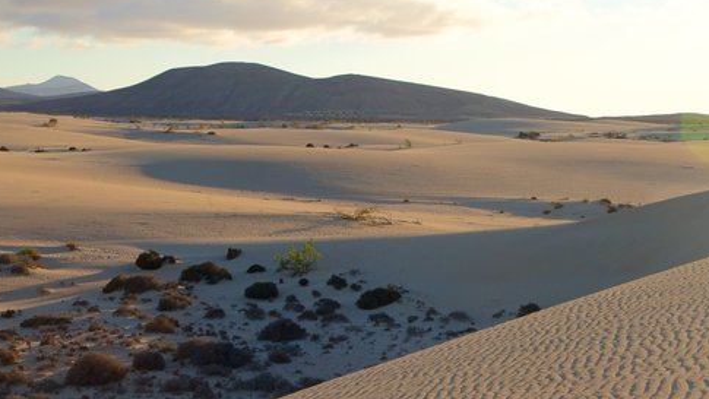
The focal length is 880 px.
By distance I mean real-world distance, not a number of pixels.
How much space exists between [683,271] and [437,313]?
6.04 metres

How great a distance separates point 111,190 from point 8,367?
809 inches

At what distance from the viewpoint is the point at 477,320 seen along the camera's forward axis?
775 inches

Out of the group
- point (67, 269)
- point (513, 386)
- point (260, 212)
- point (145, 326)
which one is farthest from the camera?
point (260, 212)

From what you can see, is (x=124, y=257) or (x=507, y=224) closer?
(x=124, y=257)

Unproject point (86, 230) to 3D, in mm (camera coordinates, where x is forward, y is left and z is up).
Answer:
(25498, 7611, -887)

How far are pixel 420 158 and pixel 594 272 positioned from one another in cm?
2747

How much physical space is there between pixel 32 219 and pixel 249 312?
10.4 m

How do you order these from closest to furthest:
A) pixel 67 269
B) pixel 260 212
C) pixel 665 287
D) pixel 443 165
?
pixel 665 287
pixel 67 269
pixel 260 212
pixel 443 165

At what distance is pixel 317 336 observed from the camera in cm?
1820

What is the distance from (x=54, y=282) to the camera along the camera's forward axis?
66.2 feet

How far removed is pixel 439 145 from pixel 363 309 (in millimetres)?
45966

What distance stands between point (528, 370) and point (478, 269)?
13137 mm

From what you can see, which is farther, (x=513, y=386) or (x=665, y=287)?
(x=665, y=287)

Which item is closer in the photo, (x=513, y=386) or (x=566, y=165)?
(x=513, y=386)

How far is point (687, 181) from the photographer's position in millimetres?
46631

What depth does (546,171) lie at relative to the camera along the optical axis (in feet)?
160

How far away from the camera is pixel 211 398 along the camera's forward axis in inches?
585

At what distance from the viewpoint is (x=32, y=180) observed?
35.8m

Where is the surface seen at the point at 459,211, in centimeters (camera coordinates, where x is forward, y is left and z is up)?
(3620, -435, -49)

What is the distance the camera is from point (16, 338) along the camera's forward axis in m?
16.6

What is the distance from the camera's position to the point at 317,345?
58.4 ft

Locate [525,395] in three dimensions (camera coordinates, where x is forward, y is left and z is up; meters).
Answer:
(9.33, -1.83, -2.09)
